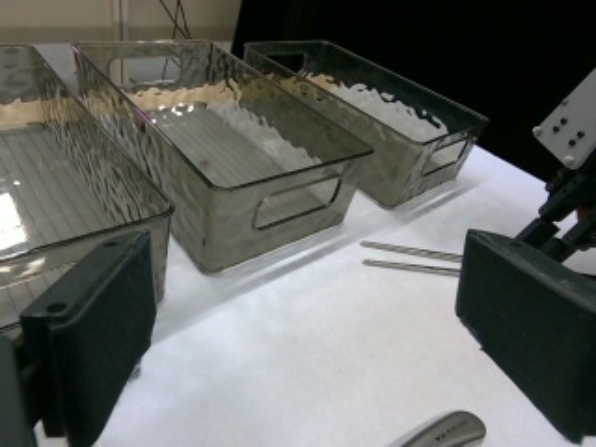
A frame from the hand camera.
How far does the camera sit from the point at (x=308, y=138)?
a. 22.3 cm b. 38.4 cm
b.
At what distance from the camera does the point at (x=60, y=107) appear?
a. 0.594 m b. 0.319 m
b.
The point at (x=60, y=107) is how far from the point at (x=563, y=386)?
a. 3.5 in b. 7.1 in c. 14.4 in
c.
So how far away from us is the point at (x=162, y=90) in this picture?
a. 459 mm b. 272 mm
a.
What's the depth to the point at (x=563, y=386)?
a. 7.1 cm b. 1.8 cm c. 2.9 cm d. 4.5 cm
a.
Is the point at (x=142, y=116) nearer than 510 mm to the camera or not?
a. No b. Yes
b.
